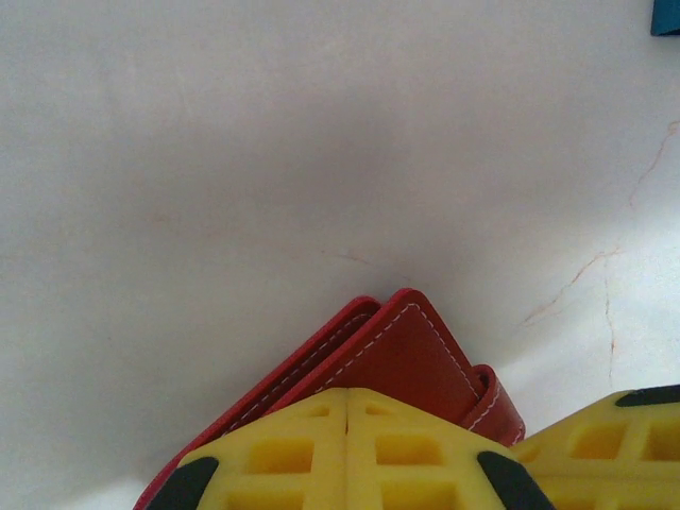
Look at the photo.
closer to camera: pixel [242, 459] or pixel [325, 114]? pixel [242, 459]
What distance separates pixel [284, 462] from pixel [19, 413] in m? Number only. 0.055
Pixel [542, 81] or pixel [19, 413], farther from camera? pixel [542, 81]
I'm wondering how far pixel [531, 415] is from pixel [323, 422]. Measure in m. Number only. 0.093
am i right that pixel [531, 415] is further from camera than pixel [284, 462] Yes
